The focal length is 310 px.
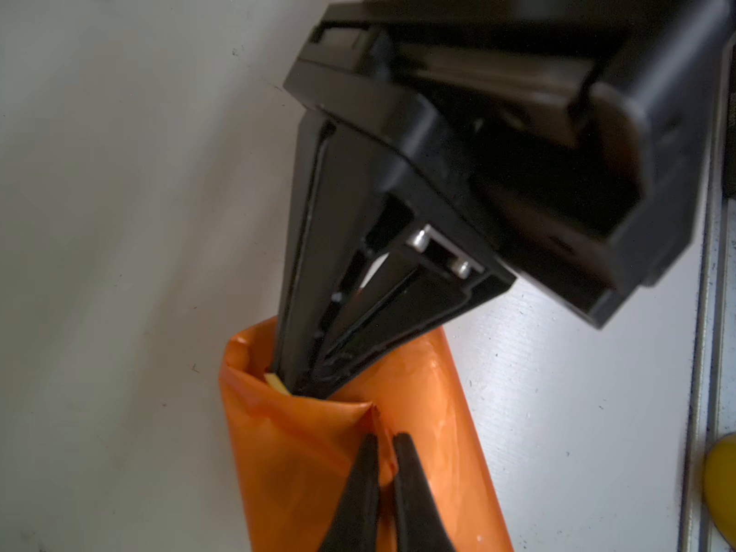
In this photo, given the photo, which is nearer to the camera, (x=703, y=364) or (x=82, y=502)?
(x=82, y=502)

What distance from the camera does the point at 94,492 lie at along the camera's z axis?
0.214 m

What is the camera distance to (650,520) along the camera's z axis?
0.227 meters

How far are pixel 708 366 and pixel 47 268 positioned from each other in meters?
0.546

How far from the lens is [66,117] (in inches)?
10.55

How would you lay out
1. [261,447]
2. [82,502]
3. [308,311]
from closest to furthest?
[308,311]
[261,447]
[82,502]

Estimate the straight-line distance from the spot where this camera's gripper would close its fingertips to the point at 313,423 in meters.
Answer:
0.023

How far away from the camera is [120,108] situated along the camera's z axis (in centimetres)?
27.2

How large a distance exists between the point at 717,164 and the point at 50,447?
2.046 ft

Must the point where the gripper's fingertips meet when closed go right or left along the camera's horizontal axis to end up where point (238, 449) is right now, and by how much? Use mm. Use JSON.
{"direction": "left", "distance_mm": 47}

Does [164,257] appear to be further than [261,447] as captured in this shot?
Yes

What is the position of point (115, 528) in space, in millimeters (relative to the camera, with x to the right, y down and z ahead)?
(-163, 153, 210)

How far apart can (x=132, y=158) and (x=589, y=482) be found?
1.440ft

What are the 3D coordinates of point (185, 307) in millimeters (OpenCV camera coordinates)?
(-136, 22, 241)

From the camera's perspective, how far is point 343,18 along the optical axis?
0.084 meters

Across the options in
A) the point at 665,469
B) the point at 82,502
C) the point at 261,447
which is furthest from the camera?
the point at 665,469

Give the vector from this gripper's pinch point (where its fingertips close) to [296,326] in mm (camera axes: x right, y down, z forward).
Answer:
(-24, -38, -9)

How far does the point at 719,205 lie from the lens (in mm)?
291

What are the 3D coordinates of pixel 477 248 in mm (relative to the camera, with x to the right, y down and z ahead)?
(28, -6, 76)

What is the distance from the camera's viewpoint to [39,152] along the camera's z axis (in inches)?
10.26

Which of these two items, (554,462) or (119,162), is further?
(119,162)

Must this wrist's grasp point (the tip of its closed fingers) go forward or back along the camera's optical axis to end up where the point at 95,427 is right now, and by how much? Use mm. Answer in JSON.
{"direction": "forward", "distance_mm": 128}

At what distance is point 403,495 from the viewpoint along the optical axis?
0.068m

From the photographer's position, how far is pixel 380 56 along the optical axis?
0.227 ft

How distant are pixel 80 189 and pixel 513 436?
385mm

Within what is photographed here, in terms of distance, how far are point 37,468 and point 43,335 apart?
82 mm

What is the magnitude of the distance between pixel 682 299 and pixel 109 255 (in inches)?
19.34
